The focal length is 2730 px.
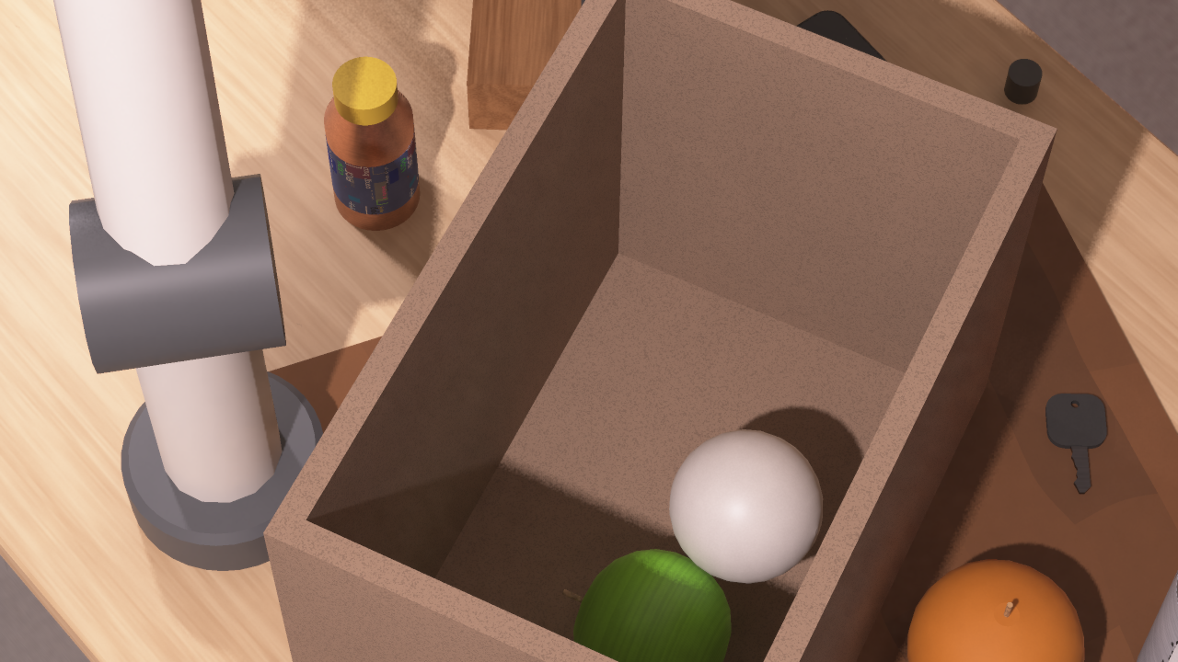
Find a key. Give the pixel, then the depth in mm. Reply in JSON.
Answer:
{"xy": [1077, 429], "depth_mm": 1286}

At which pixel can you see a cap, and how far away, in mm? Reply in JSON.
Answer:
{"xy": [1022, 81], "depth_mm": 1371}

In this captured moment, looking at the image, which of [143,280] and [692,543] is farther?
[692,543]

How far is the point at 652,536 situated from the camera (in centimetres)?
125.7

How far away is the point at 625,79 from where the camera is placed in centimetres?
120.4

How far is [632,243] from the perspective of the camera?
1318 mm

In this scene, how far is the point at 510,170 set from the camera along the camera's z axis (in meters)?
1.098

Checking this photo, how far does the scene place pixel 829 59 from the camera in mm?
1126

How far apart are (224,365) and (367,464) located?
0.312 ft

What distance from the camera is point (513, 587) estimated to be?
4.083 ft

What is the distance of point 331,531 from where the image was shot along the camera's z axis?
1.059m

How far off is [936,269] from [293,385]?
300mm

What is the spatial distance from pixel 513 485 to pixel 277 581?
0.234m

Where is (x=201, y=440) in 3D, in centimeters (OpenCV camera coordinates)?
(-16.7, 4.7, 117.7)

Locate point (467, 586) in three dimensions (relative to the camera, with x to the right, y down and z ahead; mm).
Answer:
(-55, 116, 1245)

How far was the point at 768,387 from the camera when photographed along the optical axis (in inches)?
51.04

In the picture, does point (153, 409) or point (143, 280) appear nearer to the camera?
point (143, 280)

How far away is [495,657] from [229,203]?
0.214m

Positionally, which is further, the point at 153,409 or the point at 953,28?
the point at 953,28
